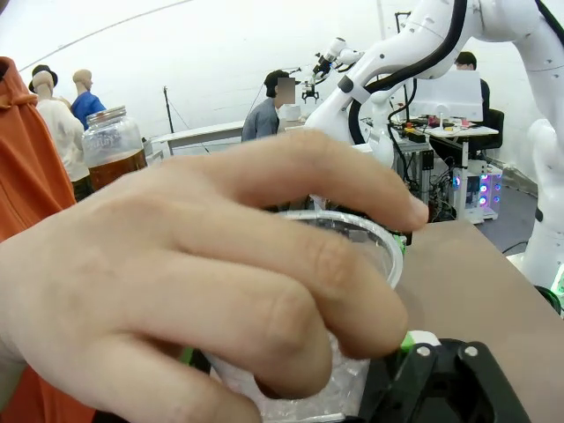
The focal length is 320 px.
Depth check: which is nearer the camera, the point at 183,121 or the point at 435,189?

The point at 435,189

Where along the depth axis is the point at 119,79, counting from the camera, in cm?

331.1 centimeters

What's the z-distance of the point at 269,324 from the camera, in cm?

7.0 centimeters

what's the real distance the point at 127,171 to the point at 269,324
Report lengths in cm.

74.6 centimeters

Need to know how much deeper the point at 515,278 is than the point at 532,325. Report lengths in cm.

11.4 centimeters

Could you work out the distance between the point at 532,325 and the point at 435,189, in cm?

236.0 centimeters

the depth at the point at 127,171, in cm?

68.8 centimeters

